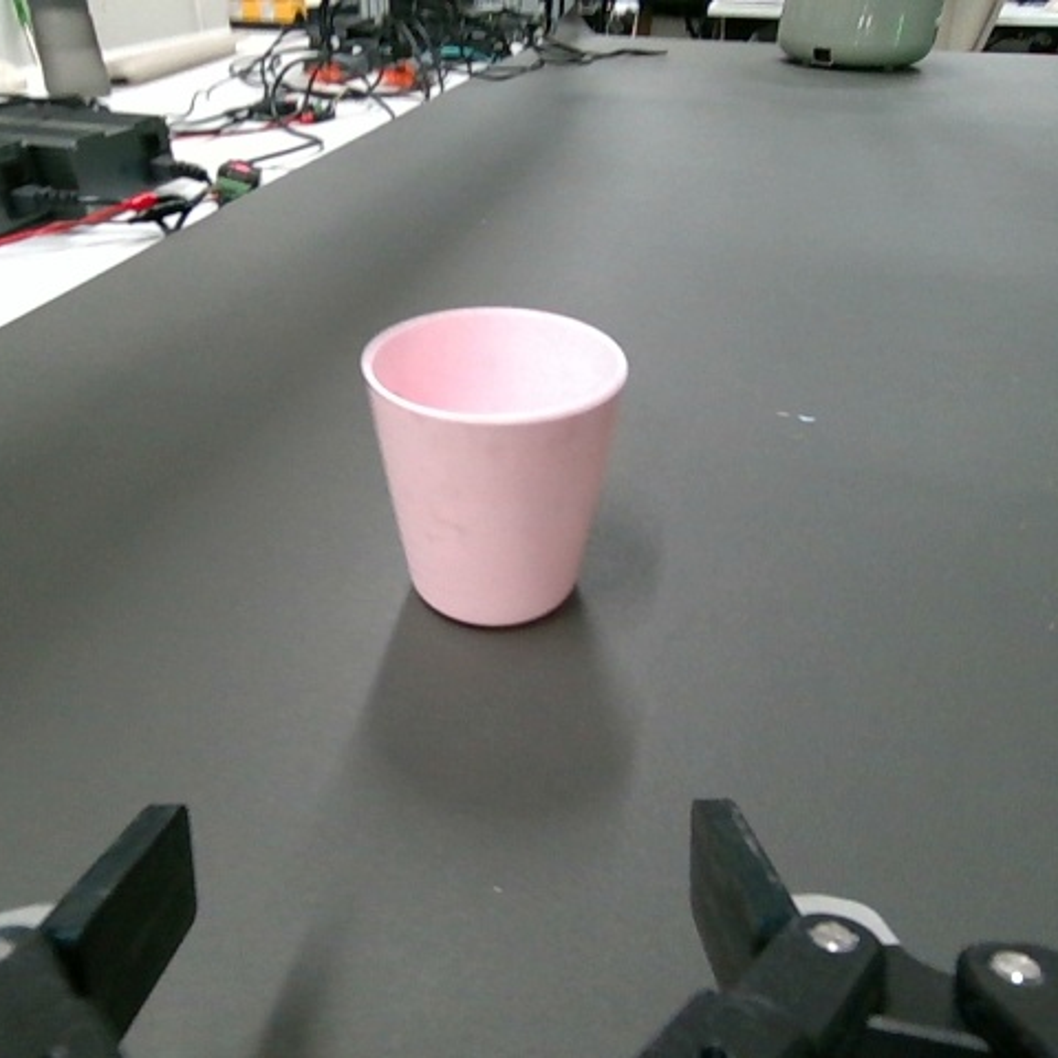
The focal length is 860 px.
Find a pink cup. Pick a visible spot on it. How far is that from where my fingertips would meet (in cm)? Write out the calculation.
Where the fingertips would meet: pixel (447, 860), depth ≈ 16.4 cm
Pink cup: pixel (490, 397), depth ≈ 28.4 cm
Ahead = object depth − fingertip depth = 28.4 − 16.4 = 12.0 cm
Right of the fingertips ≈ 0.7 cm
Down from the fingertips ≈ -10.9 cm
Distance = √(ahead² + right² + down²) = √(12.0² + 0.7² + (-10.9)²) = 16.2 cm
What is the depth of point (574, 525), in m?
0.258
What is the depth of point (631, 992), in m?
0.183
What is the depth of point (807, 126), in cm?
94.8
